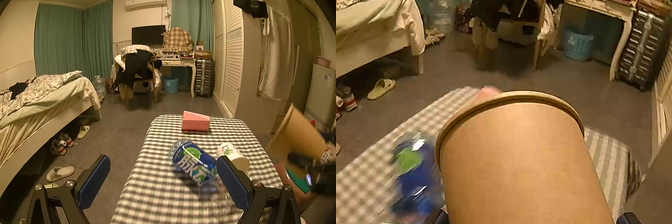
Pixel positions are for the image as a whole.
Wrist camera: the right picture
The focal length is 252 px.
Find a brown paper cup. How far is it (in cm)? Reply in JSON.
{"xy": [526, 203], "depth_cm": 8.8}
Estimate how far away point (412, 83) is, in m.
1.51
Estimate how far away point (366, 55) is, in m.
1.13
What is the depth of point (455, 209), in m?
0.10
